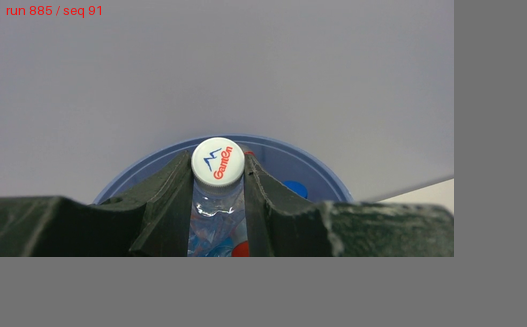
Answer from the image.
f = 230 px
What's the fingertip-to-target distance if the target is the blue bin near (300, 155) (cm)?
14.1cm
